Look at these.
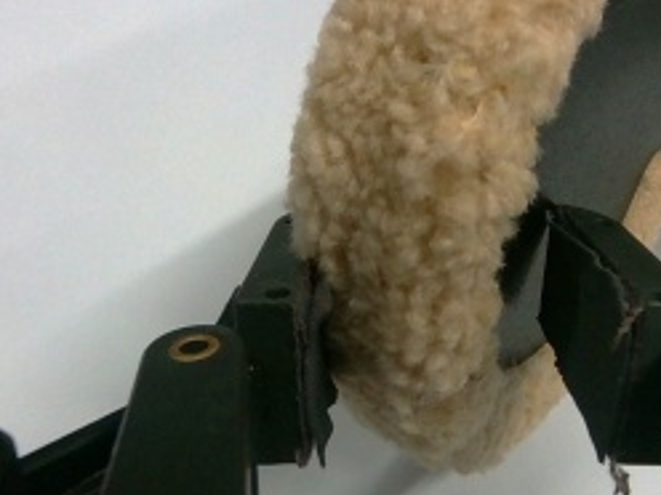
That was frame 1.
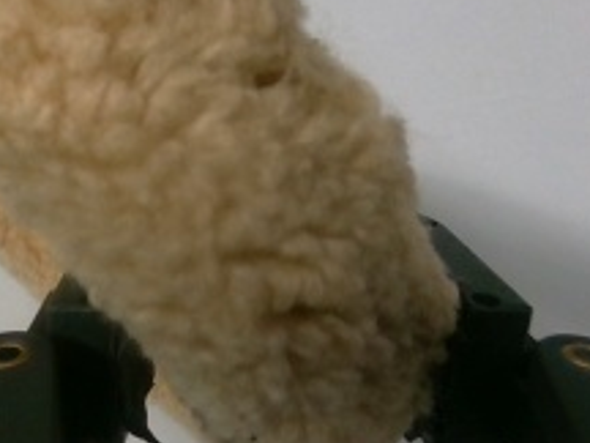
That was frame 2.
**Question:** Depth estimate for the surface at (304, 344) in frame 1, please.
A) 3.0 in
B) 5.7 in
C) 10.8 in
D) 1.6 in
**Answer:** A

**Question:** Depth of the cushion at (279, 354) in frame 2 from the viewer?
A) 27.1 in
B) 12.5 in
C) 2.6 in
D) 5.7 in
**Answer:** C

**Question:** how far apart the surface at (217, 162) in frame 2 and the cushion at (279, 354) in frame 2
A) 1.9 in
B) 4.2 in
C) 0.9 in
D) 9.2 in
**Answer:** C

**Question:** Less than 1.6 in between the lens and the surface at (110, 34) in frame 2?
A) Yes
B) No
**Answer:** B

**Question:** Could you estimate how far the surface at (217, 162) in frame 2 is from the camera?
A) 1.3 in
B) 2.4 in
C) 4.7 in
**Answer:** B

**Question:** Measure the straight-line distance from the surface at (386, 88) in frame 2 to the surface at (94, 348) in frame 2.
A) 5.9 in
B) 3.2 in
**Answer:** A

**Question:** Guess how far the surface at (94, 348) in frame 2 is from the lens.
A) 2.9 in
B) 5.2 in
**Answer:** A

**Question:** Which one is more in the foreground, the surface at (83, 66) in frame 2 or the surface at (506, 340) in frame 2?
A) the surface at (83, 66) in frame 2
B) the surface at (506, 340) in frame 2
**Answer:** A

